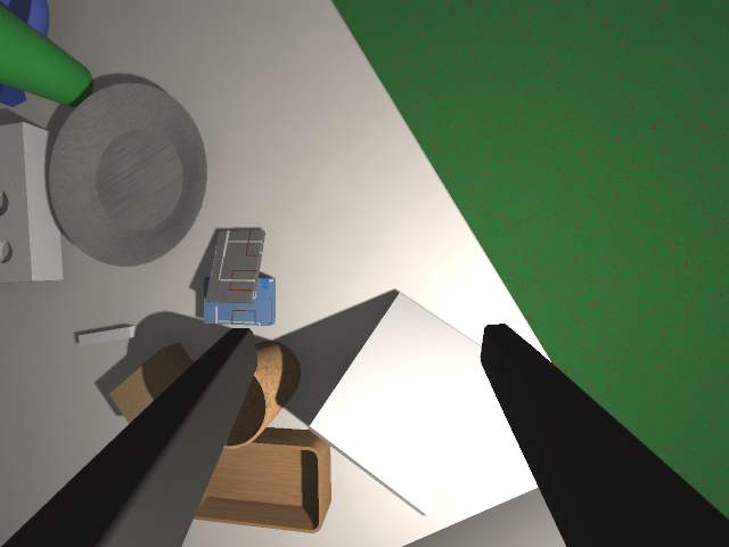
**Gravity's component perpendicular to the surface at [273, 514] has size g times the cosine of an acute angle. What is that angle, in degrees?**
90 degrees.

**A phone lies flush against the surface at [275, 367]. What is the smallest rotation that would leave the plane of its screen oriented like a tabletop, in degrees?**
88 degrees.

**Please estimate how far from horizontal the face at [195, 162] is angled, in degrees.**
27 degrees.

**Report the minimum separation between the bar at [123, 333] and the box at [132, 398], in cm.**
4.3 centimetres.

